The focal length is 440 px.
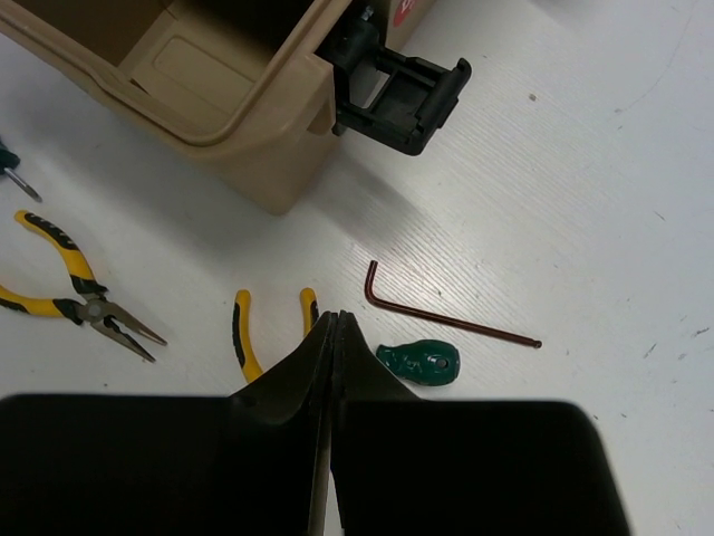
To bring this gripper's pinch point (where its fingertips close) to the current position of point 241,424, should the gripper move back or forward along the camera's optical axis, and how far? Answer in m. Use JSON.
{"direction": "back", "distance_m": 0.110}

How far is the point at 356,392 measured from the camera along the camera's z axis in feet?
0.268

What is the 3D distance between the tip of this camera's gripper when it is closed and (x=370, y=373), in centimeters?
5.8

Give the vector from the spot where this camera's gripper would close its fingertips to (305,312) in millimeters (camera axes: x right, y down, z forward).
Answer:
(-34, 12, 190)

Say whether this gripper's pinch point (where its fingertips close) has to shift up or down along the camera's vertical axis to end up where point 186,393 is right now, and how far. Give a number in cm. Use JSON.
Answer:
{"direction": "down", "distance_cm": 7.6}

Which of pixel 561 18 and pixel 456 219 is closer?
pixel 456 219

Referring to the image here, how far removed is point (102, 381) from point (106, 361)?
0.016 meters

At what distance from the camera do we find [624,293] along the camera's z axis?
0.347 m

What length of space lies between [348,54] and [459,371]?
219 mm

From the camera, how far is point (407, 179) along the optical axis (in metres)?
0.364

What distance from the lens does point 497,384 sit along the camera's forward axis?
0.337 meters

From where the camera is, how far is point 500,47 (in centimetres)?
38.3

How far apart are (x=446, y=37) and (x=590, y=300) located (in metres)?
0.258

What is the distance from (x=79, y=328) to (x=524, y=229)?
0.369m

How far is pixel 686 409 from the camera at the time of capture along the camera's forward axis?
0.332 meters

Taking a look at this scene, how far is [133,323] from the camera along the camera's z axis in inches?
13.45

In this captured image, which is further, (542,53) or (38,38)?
(542,53)

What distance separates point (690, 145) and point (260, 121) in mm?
372

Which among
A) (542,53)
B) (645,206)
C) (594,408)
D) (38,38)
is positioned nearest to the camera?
(38,38)

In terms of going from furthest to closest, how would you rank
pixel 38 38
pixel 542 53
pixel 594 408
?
pixel 542 53
pixel 594 408
pixel 38 38

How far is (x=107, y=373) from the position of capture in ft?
1.122

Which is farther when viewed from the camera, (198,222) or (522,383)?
(198,222)

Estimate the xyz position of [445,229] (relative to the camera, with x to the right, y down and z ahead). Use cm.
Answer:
(7.2, -3.7, 35.7)

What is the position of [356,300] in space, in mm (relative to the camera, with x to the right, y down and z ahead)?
(-1, 21, 349)

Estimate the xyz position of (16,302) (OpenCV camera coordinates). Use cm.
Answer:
(-26.9, 2.1, 34.0)

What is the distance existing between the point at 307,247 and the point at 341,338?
0.244m

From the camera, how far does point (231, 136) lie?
190mm
